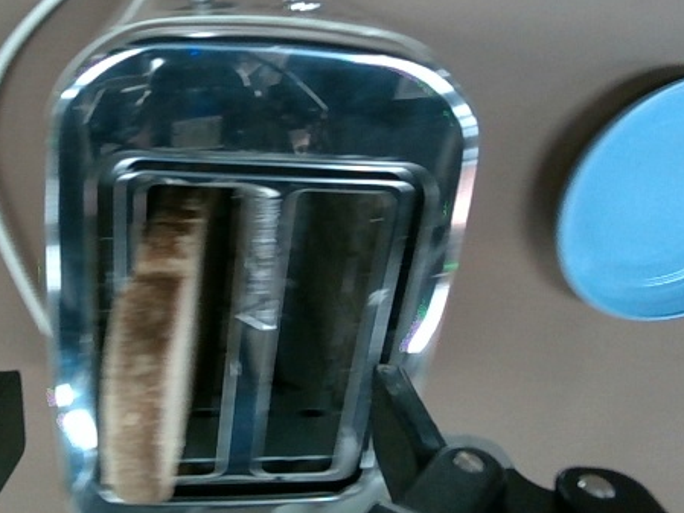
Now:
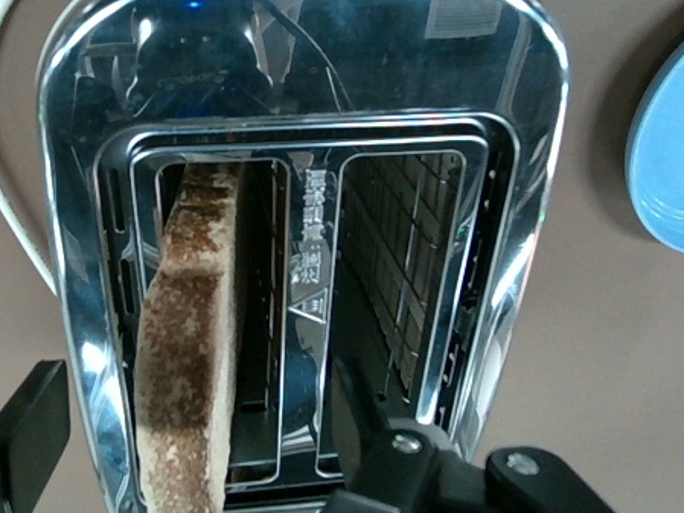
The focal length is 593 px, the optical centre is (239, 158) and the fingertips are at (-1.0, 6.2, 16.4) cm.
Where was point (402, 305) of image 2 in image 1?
[338, 325]
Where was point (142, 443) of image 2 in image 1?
[107, 410]
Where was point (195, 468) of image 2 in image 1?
[151, 434]
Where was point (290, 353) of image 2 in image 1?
[242, 361]
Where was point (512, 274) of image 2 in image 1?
[431, 304]
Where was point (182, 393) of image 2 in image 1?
[145, 368]
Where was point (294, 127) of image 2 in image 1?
[256, 163]
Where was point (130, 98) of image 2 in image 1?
[126, 128]
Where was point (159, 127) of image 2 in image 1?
[147, 153]
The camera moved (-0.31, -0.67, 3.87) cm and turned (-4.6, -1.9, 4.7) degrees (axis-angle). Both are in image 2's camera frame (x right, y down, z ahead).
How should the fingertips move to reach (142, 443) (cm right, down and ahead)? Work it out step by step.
In image 1: (107, 410)
Lens distortion: small
Without the rotation = (107, 410) rotated by (4.6, 1.9, -4.7) degrees = (150, 363)
Disparity in y = 363 − 443 = -80 px
Pixels from centre = 363 − 158 = 205 px
Depth = (focal length × move down − pixels from centre × move ahead) ÷ disparity = (593 × (-0.67) − 205 × 3.87) ÷ (-80) = (-397.31 − 793.35) ÷ (-80) = -1190.66 ÷ (-80) = 14.9 cm
Right of the camera = (x − centre x) × depth ÷ focal length = (142 − 239) × 14.9 ÷ 593 = -2.4 cm
Down from the camera = (y − centre y) × depth ÷ focal length = (443 − 158) × 14.9 ÷ 593 = 7.2 cm
From the fingertips = (right, down, depth) − fingertips = (-2.4, 7.2, 14.9) − (-1.0, 6.2, 16.4) = (-1.4, 1.0, -1.5) cm
Between the fingers? yes
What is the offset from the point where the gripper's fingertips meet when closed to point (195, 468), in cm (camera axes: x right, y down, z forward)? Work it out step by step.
In image 1: (151, 434)
Lens distortion: small
Without the rotation = (151, 434) rotated by (4.6, 1.9, -4.7) degrees = (194, 382)
Disparity in y = 382 − 468 = -86 px
Pixels from centre = 382 − 158 = 224 px
Depth = (focal length × move down − pixels from centre × move ahead) ÷ disparity = (593 × (-0.67) − 224 × 3.87) ÷ (-86) = (-397.31 − 866.88) ÷ (-86) = -1264.19 ÷ (-86) = 14.7 cm
Right of the camera = (x − centre x) × depth ÷ focal length = (195 − 239) × 14.7 ÷ 593 = -1.1 cm
Down from the camera = (y − centre y) × depth ÷ focal length = (468 − 158) × 14.7 ÷ 593 = 7.7 cm
From the fingertips = (right, down, depth) − fingertips = (-1.1, 7.7, 14.7) − (-1.0, 6.2, 16.4) = (-0.1, 1.5, -1.7) cm
Between the fingers? maybe
